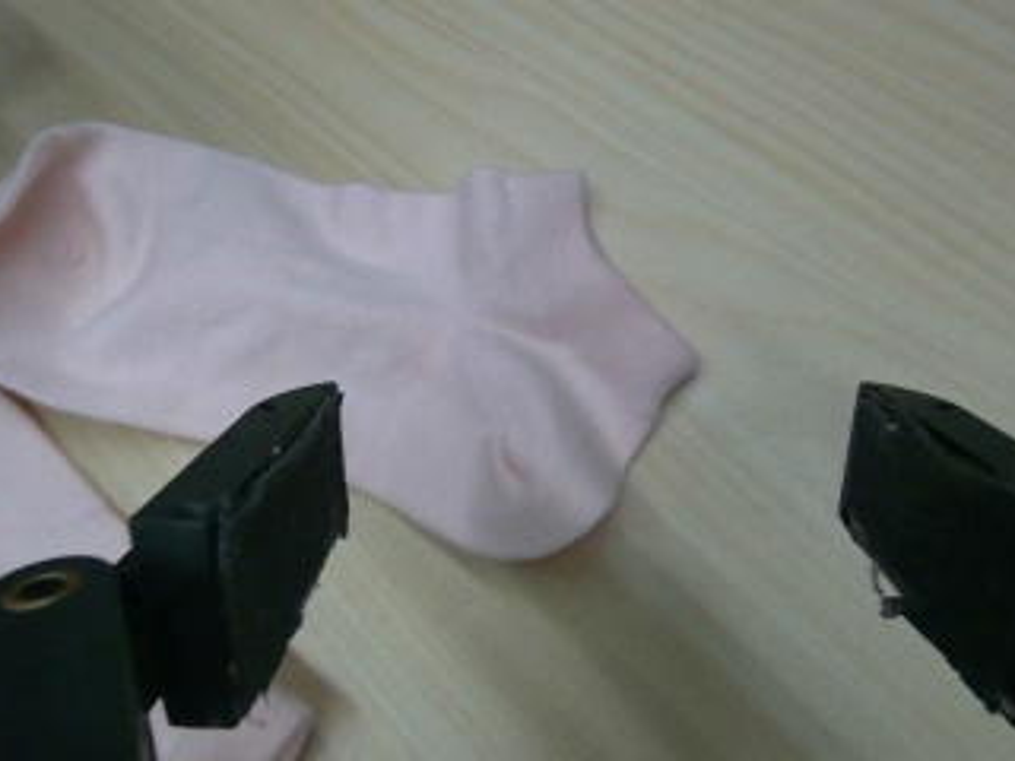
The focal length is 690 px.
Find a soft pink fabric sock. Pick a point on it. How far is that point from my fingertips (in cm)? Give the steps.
Where the fingertips would meet: at (589, 420), depth ≈ 11.2 cm
Soft pink fabric sock: at (160, 283), depth ≈ 18.0 cm
Ahead = object depth - fingertip depth = 18.0 - 11.2 = 6.8 cm
Right of the fingertips ≈ -10.7 cm
Down from the fingertips ≈ -3.2 cm
Distance = √(ahead² + right² + down²) = √(6.8² + (-10.7)² + (-3.2)²) = 13.1 cm
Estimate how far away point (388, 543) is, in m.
0.151
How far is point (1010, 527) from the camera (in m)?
0.066
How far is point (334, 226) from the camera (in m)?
0.181
